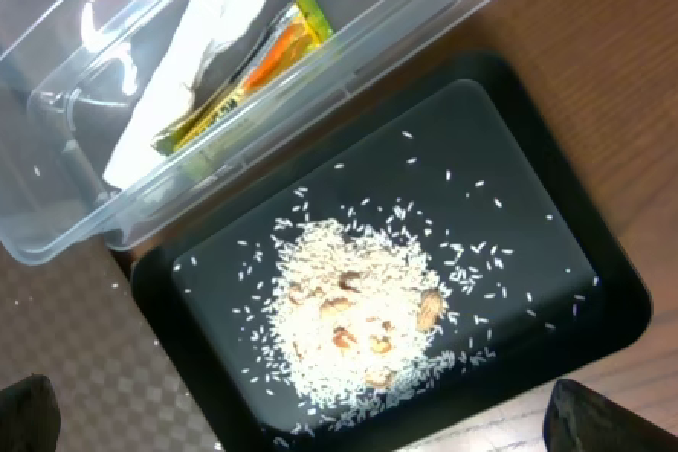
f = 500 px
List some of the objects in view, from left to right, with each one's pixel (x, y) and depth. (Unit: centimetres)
brown almond: [330, 307], 33.9 cm
white rice pile: [342, 312], 33.7 cm
brown almond: [347, 281], 33.4 cm
brown almond: [380, 379], 33.8 cm
brown almond: [431, 307], 32.3 cm

